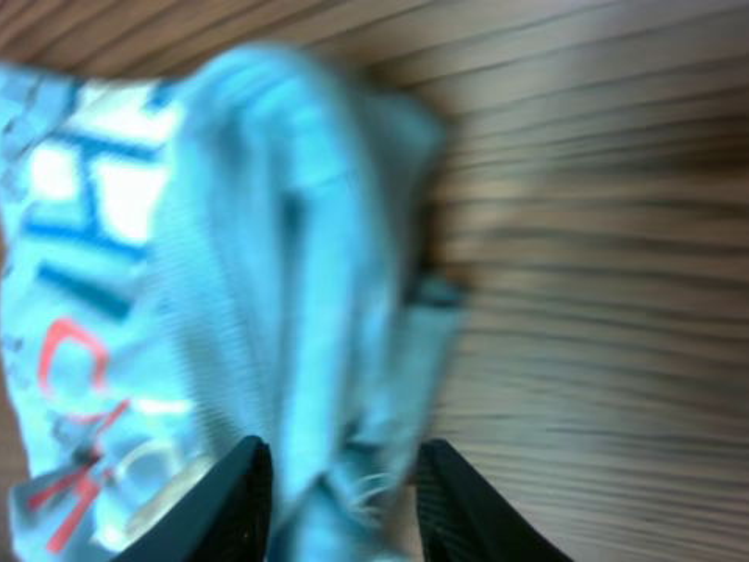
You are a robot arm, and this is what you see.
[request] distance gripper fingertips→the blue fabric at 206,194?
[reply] about 0.072 metres
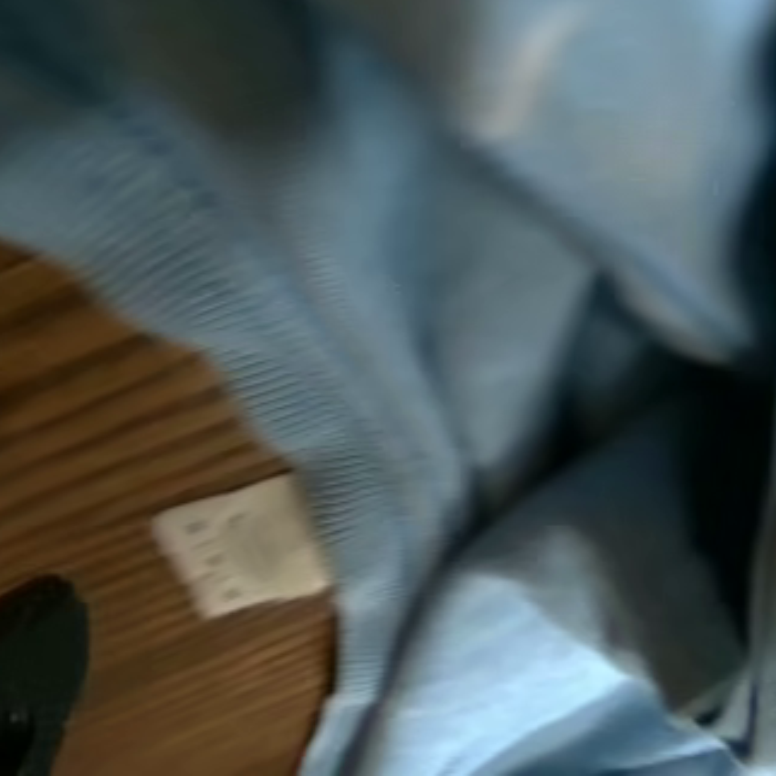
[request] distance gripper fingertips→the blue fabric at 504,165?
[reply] about 0.055 metres
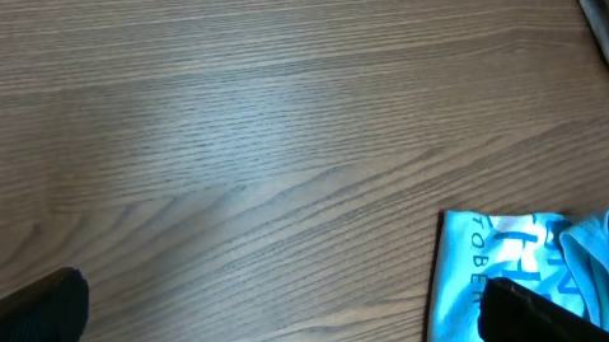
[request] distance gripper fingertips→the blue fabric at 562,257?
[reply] about 0.389 metres
